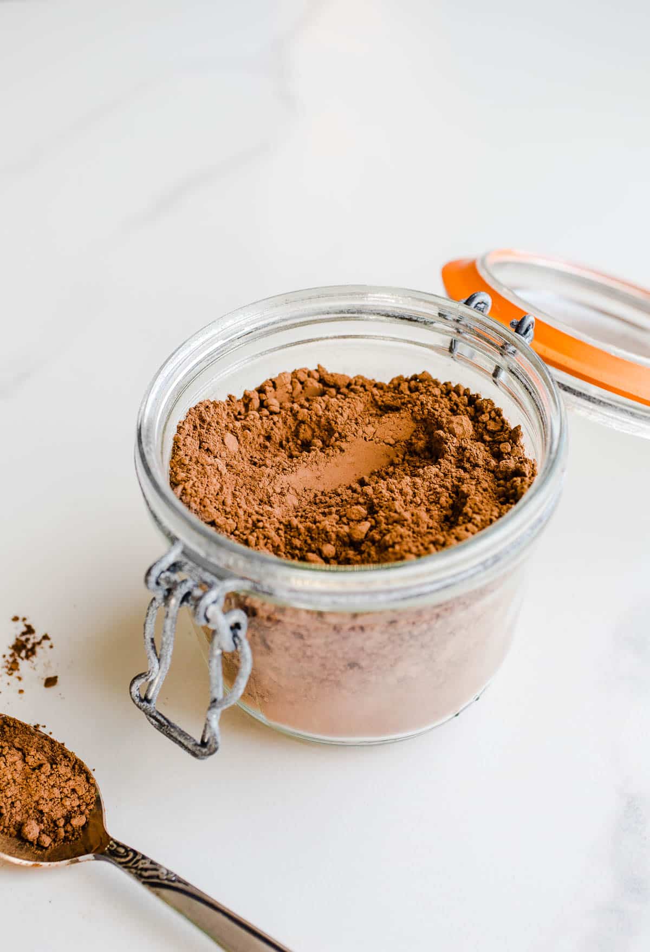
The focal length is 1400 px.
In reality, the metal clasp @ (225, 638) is twenty-three millimetres wide.
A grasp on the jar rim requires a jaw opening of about ninety-seven millimetres.
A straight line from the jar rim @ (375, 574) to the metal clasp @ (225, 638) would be thirty-five millimetres long.
